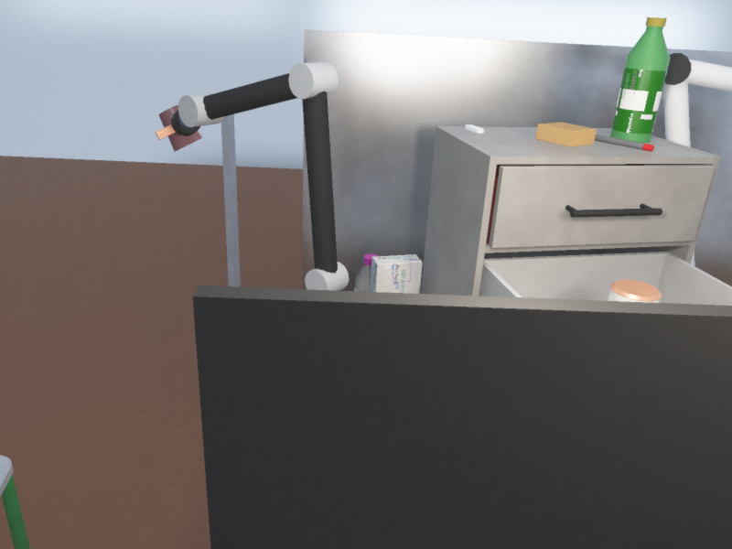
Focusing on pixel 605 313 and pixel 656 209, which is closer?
pixel 605 313

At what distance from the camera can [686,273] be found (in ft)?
3.278

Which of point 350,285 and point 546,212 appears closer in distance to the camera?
point 546,212

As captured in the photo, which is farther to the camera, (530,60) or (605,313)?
(530,60)

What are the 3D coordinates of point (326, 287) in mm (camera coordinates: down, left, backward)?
(26, 78, -1178)

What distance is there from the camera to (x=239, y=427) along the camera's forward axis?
1.635 ft

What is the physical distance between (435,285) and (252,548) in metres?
0.657

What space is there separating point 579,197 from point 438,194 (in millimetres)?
260

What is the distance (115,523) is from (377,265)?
3.782ft

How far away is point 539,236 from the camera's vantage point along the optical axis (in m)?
0.925

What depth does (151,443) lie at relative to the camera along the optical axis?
6.544 ft

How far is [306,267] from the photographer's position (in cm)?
156.9

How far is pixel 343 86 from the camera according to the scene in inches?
54.74

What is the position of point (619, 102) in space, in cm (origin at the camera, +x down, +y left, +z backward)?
(-29.5, -43.4, -103.3)

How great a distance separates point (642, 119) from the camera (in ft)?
3.333

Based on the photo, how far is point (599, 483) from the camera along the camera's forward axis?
20.78 inches

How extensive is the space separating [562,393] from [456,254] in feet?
1.778
